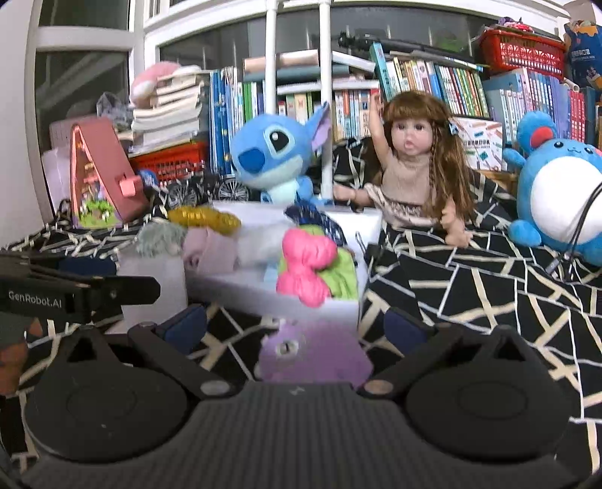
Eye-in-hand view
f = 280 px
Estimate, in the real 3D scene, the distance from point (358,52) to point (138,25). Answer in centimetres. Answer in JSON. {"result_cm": 75.1}
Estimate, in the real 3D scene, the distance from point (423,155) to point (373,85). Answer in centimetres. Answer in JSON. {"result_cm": 17.8}
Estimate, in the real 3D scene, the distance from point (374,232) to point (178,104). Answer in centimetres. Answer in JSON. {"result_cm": 46.8}
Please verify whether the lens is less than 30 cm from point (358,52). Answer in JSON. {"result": false}
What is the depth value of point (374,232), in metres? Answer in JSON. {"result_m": 0.399}
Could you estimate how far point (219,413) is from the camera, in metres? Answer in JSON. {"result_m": 0.046}
